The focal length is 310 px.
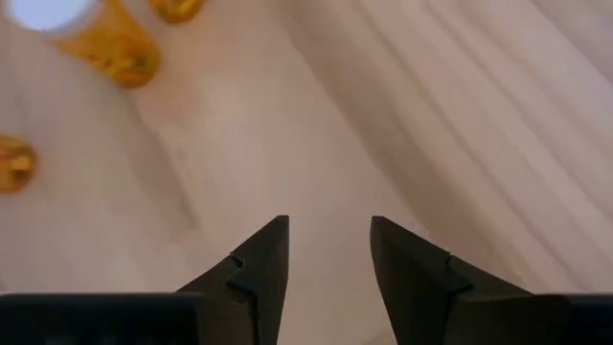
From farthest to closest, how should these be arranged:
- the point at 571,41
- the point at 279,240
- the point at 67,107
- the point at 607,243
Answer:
the point at 67,107 > the point at 571,41 > the point at 607,243 > the point at 279,240

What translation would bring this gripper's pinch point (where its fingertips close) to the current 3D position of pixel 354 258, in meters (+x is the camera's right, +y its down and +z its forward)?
(0.017, 0.030, 0.069)

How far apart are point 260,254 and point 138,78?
184 mm

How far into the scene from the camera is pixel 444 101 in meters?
0.192

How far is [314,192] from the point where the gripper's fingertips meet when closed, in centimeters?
8.0

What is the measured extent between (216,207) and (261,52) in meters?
0.108

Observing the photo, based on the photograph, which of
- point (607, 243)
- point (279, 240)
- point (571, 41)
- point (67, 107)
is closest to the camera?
point (279, 240)

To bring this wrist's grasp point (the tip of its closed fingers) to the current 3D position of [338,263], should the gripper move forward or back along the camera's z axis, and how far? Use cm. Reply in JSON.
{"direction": "forward", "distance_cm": 7.0}

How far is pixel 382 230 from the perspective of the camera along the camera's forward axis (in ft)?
0.303

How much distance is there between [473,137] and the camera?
186mm

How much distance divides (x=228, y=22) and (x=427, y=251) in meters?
0.208

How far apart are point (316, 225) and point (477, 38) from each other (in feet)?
0.520

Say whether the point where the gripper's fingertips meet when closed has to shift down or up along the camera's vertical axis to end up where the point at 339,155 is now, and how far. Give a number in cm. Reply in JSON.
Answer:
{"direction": "up", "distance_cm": 3.0}

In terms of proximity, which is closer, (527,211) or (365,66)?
(527,211)

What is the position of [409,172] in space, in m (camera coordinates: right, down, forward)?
(0.062, -0.002, 0.186)

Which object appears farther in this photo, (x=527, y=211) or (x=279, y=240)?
(x=527, y=211)

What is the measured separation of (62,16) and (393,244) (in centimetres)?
18.5

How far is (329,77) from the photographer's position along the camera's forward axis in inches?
7.98

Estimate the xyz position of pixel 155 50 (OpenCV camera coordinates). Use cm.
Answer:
(-10.3, -8.5, 21.0)

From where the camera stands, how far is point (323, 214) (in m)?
0.185

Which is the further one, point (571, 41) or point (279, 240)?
point (571, 41)

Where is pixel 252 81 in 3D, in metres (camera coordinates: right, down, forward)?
(-0.036, -0.062, 0.207)

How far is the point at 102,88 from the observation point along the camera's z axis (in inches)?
8.53

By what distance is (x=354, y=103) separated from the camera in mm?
198

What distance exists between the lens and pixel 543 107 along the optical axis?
186 millimetres

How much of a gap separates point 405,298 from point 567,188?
160 mm

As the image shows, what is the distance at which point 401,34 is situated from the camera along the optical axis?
20.4cm
